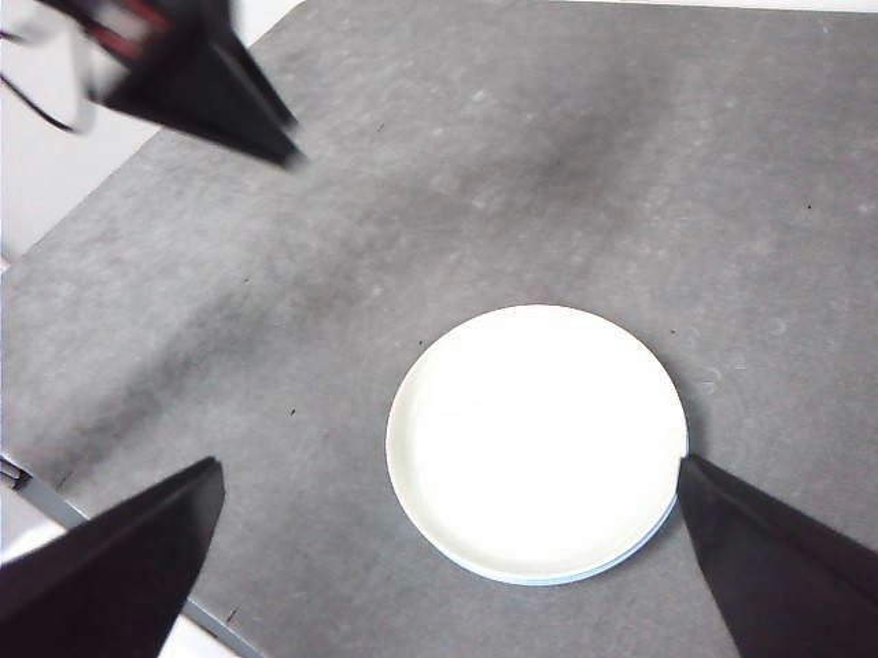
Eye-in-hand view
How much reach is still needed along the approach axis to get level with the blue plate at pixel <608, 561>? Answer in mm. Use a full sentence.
Along the gripper's pointing direction, the blue plate at pixel <608, 561> lies ahead of the fingertips by 189 mm.
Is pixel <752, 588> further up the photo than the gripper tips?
No.
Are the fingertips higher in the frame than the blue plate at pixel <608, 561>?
Yes.
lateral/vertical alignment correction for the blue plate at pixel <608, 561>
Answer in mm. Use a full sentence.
To face the blue plate at pixel <608, 561> head-on, the hand should translate 94 mm right and 191 mm down.
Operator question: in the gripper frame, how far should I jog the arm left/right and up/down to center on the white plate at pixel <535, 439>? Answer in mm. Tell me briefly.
Shift 61 mm right and 164 mm down.
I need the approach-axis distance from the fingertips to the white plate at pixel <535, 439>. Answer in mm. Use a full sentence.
Moving straight along its axis, the tool tip reaches the level of the white plate at pixel <535, 439> after 280 mm.
